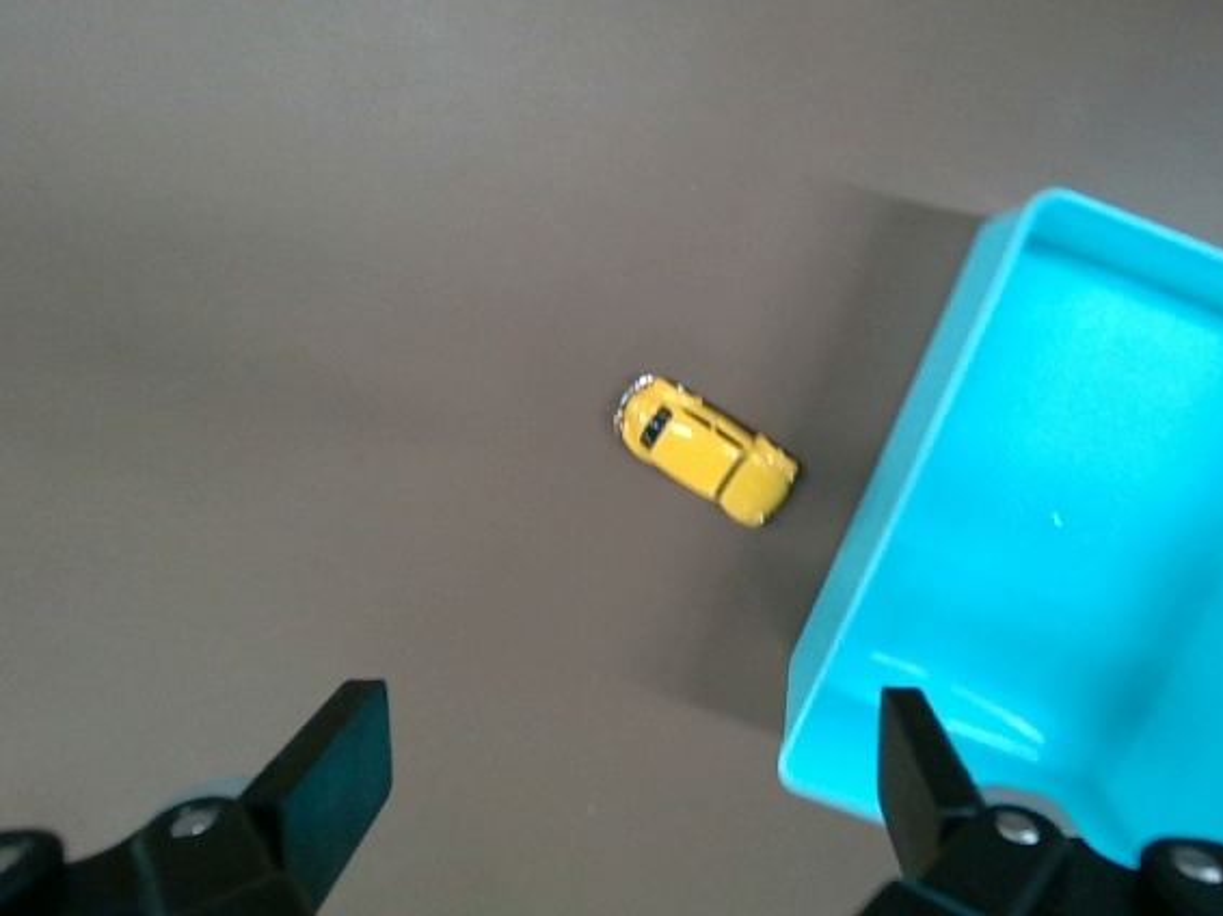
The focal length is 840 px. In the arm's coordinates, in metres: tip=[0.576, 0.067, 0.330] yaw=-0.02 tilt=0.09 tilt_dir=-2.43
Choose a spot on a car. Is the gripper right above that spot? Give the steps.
Car: at (707, 454)
Going straight down, the gripper lands at: (706, 413)
Error right in the picture: about 0.000 m
Error up in the picture: about -0.021 m
Picture right, in the arm's axes = (cos(yaw), sin(yaw)) = (cos(-0.02), sin(-0.02)) = (1.000, -0.020)
Picture up, in the arm's axes = (-sin(yaw), cos(yaw)) = (0.020, 1.000)
Move = error right * picture right + error up * picture up = 0.000 * (1.000, -0.020) + (-0.021) * (0.020, 1.000) = (0.000, -0.021) m
New position = tip + move = (0.576, 0.067) + (0.000, -0.021) = (0.576, 0.046) m
Distance to move = sqrt(0.000^2 + (-0.021)^2) = 0.021 m
Lined up (within 0.02 m)? 0.021 >= 0.02, so no
